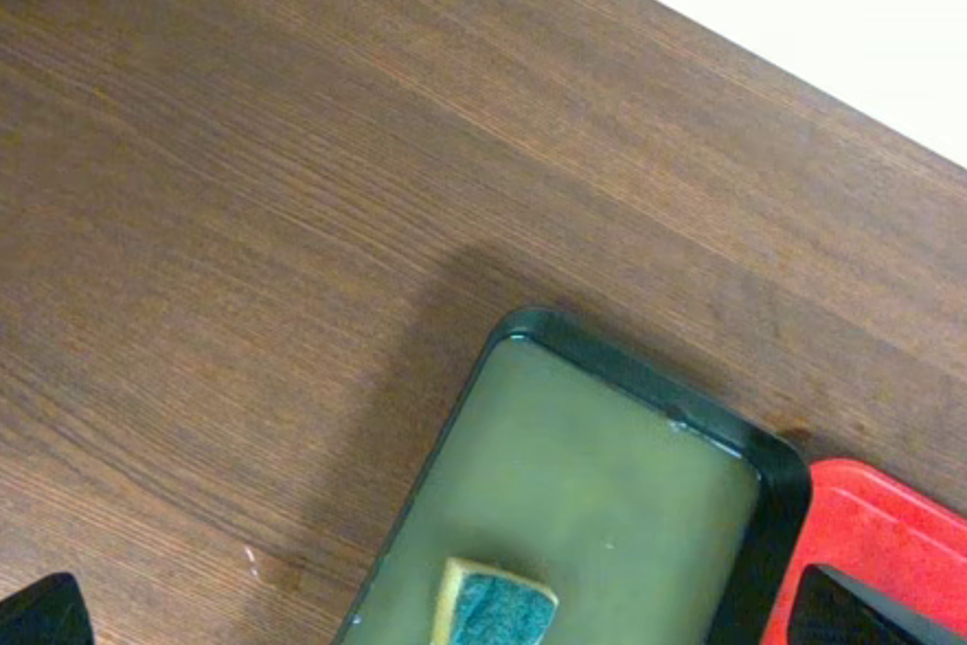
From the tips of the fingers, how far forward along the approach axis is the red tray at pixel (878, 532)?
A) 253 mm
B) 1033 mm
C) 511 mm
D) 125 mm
A
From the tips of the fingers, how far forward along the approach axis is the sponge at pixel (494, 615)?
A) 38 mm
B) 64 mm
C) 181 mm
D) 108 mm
C
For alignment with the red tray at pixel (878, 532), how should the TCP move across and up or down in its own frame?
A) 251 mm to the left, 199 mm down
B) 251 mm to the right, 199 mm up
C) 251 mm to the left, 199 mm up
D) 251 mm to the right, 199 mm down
D
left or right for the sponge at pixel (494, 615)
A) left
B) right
B
